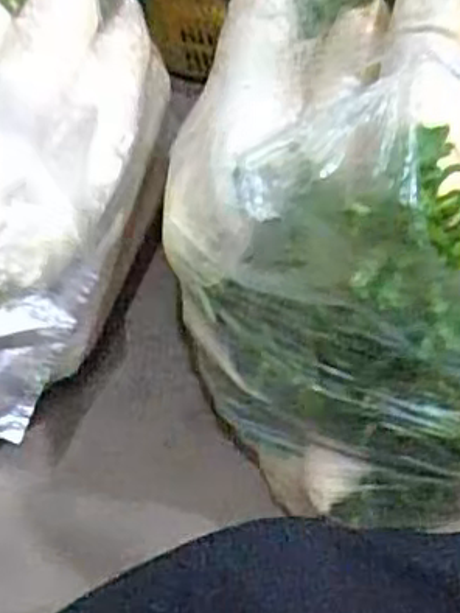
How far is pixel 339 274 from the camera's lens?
1.958ft

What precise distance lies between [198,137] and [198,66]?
0.39 meters

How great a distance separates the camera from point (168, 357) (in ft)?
3.02

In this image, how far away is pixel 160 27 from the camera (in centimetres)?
111.6

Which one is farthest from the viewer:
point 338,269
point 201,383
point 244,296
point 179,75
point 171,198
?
point 179,75

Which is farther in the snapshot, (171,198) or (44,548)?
(44,548)

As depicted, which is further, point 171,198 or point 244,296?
point 171,198

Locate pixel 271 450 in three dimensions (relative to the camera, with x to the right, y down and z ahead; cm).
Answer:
(3.6, 12.7, 81.2)

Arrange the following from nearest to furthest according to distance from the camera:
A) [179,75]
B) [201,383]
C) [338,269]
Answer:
[338,269] → [201,383] → [179,75]

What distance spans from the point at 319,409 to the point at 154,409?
257 mm

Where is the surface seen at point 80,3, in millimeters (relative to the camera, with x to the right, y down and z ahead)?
(-119, -241, 795)

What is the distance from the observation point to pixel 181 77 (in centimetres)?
114.9

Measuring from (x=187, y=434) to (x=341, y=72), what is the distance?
359 mm

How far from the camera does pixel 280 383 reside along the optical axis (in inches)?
27.95

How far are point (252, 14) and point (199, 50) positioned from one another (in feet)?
1.05

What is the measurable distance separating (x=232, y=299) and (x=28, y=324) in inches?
6.13

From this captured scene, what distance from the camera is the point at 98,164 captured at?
77.1 centimetres

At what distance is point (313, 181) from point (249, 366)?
19.7cm

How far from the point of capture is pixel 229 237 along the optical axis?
0.67 m

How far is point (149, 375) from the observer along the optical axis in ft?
3.06

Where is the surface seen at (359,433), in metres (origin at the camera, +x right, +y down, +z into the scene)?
(0.100, 0.098, 0.705)

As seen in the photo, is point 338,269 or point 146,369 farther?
point 146,369

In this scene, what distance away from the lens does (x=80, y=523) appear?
0.88 meters
